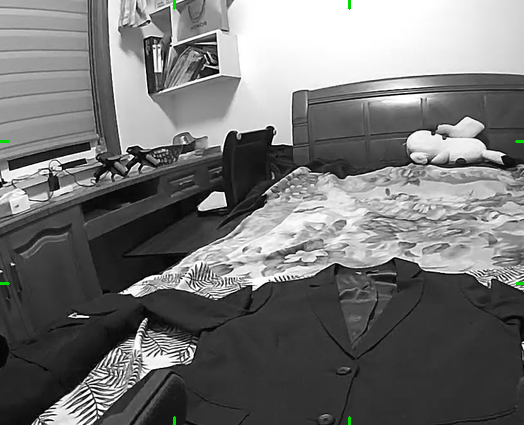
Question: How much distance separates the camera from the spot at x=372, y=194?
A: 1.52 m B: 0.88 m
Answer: A

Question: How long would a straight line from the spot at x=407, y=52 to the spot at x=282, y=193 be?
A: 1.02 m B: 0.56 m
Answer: A

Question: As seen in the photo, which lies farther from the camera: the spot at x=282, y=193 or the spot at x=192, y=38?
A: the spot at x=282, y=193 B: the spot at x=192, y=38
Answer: B

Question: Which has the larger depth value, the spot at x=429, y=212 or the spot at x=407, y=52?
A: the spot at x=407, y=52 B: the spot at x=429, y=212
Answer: A

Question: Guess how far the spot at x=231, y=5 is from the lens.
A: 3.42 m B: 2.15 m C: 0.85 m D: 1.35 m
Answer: B

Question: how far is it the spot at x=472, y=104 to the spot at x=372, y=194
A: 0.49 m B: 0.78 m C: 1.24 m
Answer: B

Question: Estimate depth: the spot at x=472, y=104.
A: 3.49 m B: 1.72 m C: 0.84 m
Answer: B

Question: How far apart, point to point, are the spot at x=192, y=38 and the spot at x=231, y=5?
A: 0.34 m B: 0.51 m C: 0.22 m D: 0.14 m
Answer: A

